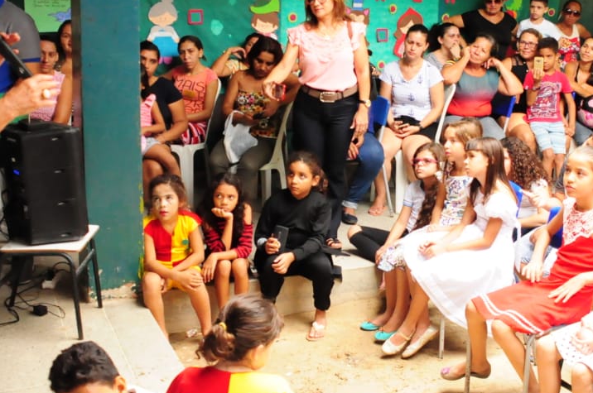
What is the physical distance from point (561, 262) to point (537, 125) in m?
2.56

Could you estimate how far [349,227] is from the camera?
5.45 metres

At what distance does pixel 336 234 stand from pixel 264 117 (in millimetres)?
1026

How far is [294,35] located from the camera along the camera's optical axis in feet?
16.8

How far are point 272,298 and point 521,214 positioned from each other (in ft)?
4.97

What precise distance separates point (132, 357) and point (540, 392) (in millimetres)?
1741

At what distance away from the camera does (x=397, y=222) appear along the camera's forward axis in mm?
4879

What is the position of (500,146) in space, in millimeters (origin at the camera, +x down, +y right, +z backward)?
(-252, 1034, -4269)

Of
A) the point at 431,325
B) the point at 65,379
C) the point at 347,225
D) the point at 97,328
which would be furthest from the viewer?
the point at 347,225

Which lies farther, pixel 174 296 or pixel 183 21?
pixel 183 21

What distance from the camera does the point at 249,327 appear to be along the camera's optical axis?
91.5 inches

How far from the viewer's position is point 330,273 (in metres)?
4.73

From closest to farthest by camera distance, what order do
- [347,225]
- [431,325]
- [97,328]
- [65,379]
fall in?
1. [65,379]
2. [97,328]
3. [431,325]
4. [347,225]

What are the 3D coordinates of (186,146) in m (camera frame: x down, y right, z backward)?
(-0.35, -0.75, -5.80)

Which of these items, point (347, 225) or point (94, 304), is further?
point (347, 225)

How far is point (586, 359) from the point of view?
335cm

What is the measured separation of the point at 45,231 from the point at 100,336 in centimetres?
55

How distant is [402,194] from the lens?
6.03 metres

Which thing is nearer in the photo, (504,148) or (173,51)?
(504,148)

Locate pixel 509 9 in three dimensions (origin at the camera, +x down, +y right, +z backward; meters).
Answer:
(-1.79, 2.04, -7.99)

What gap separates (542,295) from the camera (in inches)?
150

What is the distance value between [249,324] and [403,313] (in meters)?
2.56

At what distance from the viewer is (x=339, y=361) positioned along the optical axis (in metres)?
4.50
